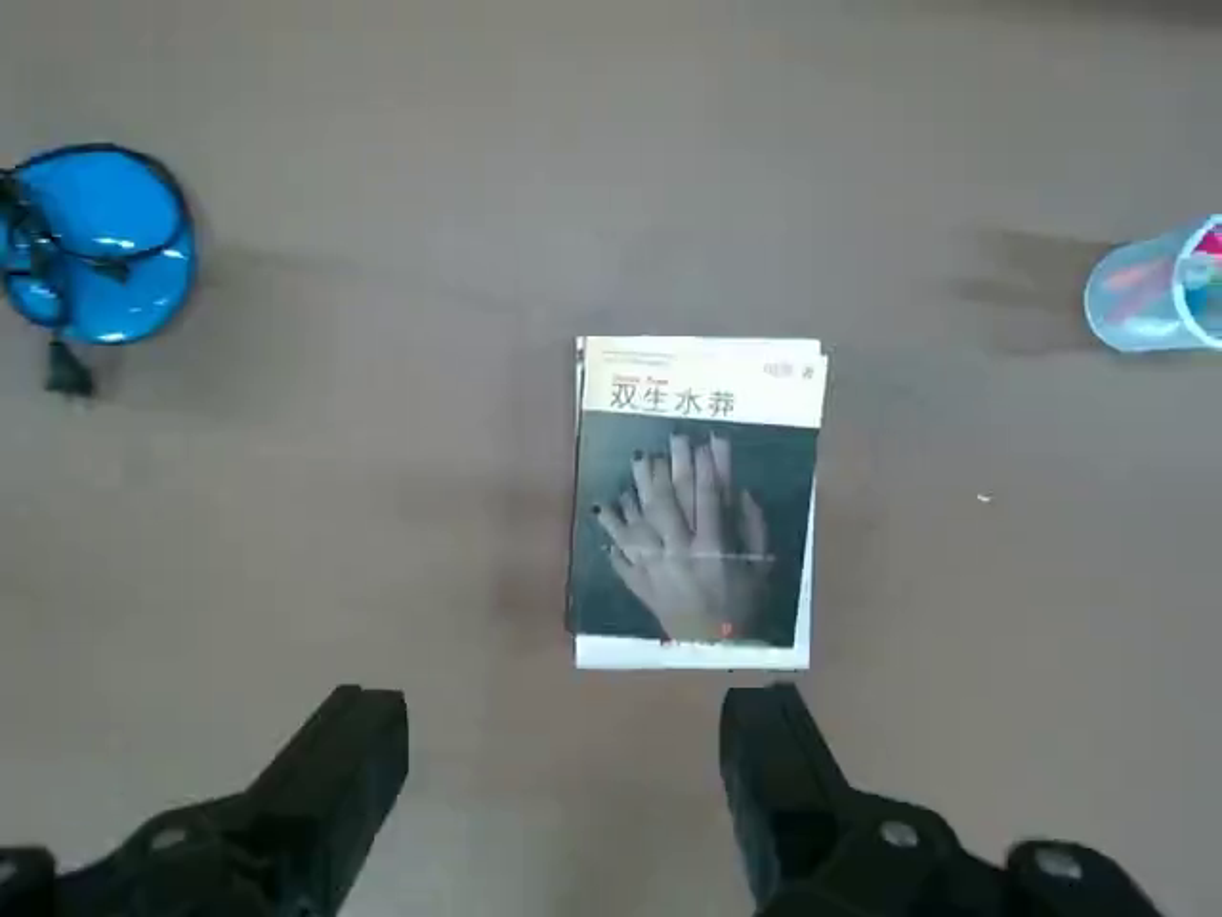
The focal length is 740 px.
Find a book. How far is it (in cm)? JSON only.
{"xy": [697, 428], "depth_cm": 51.7}
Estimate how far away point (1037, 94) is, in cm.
54.0
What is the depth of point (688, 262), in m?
0.550
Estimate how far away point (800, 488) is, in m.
0.521
